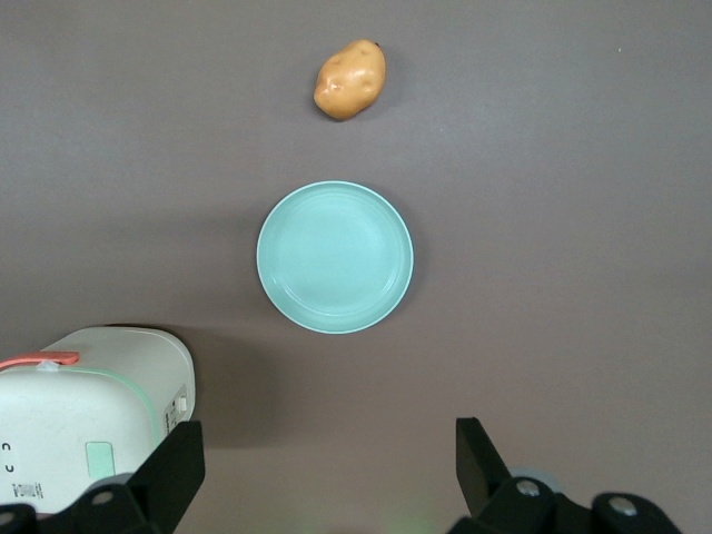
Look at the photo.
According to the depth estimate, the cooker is 42.7cm from the camera.
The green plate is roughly 20.3cm across.
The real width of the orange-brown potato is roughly 9.4cm.
